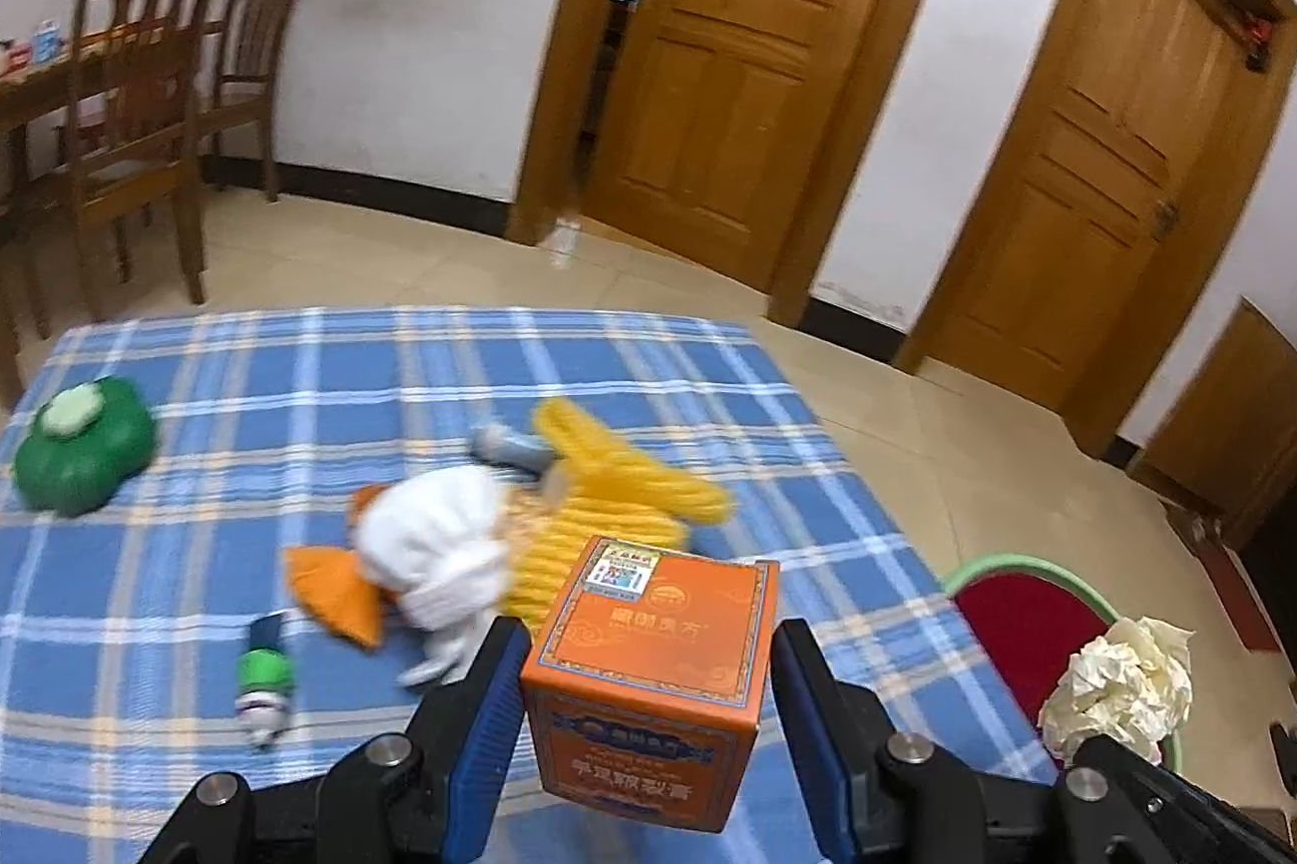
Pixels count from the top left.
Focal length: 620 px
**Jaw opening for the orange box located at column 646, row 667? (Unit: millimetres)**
42 mm

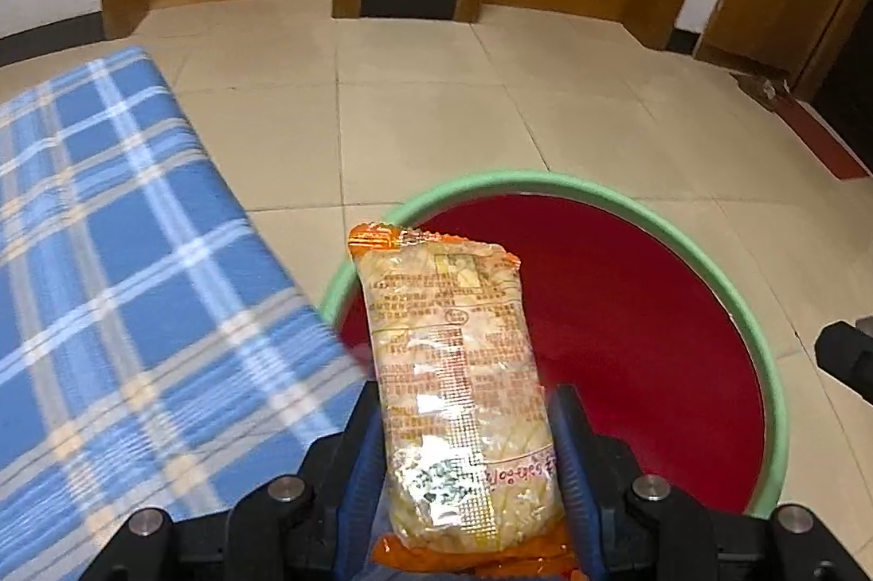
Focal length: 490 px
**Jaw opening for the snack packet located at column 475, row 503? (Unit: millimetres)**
37 mm

